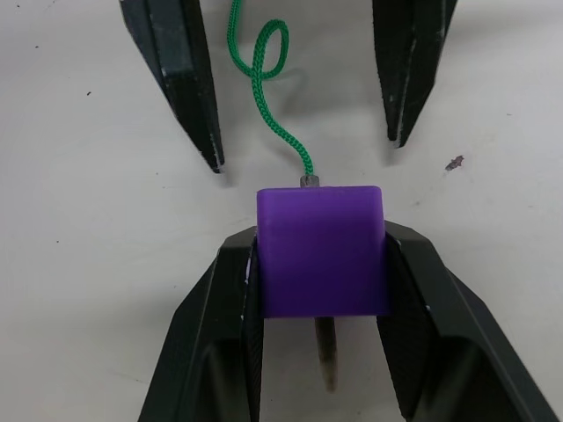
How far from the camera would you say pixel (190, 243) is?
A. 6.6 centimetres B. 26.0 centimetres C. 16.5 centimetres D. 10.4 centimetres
D.
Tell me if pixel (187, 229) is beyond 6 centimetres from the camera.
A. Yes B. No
A.
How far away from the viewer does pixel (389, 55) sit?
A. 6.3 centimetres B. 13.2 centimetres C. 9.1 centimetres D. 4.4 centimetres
C.
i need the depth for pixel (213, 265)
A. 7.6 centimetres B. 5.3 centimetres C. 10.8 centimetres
A.
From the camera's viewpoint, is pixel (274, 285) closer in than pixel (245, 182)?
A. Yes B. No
A.
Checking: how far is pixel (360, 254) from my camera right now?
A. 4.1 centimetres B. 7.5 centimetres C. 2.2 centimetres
B.
